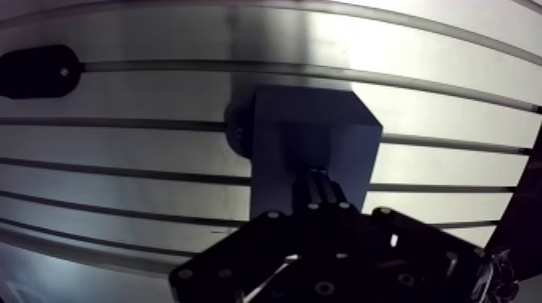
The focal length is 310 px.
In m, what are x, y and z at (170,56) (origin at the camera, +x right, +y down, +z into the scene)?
(-0.066, -0.073, 0.218)

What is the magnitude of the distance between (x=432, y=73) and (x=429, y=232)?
0.525 ft

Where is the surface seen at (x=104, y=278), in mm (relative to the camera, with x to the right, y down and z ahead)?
(-192, 154, 328)

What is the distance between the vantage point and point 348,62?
217mm

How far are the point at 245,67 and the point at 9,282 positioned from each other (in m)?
0.526

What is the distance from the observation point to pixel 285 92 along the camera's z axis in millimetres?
211

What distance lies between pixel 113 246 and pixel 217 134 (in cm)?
19.7

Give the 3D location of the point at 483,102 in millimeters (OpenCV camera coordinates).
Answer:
(205, -48, 226)

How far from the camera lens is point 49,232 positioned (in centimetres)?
31.8

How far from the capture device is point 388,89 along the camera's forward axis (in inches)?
8.90

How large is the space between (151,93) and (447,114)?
9.85 inches

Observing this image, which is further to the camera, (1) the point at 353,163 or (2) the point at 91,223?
(2) the point at 91,223

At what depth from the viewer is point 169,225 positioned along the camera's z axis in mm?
297

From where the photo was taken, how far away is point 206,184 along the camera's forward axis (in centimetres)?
27.3

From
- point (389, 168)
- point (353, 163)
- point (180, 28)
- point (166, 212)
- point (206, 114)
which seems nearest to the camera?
point (353, 163)

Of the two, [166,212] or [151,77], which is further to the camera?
[166,212]

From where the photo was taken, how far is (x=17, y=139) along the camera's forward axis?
25.3 centimetres

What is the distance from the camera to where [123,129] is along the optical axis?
0.813ft

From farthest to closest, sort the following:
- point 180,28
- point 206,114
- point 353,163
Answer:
point 206,114
point 180,28
point 353,163

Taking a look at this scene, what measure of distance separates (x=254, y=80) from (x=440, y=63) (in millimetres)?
153

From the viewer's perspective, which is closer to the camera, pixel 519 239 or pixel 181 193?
pixel 181 193

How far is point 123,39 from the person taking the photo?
0.691ft

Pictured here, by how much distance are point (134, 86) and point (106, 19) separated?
6.0 centimetres
